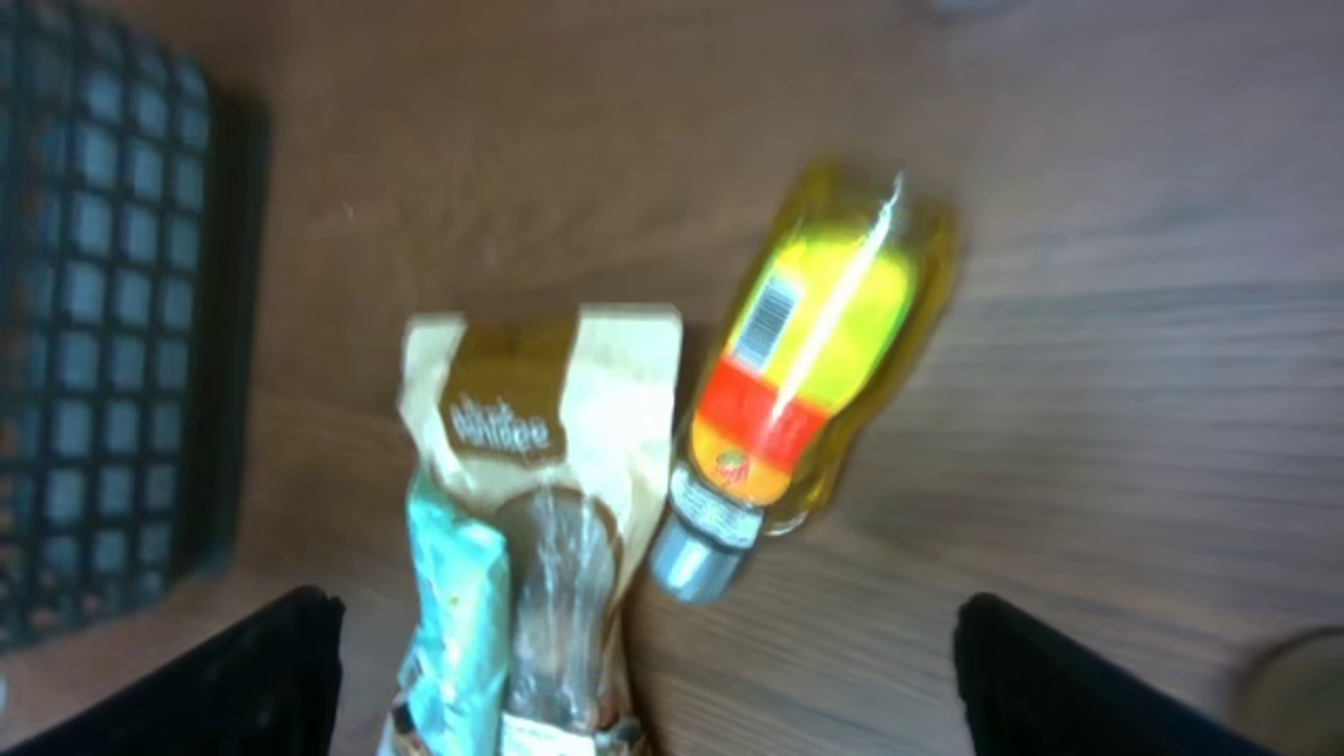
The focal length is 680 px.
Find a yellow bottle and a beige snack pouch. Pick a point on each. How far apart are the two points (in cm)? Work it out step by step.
Yellow bottle: at (847, 286), depth ~ 21.4 cm
Beige snack pouch: at (538, 397), depth ~ 27.2 cm
Difference across the image ~ 11.4 cm
Depth difference = 27.2 - 21.4 = 5.8 cm
Straight-line distance = sqrt(difference across the image**2 + depth difference**2) = sqrt(11.4**2 + 5.8**2) = 12.8 cm
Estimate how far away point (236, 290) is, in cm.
44.1
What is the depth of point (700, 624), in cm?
28.2
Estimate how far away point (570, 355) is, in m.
0.27
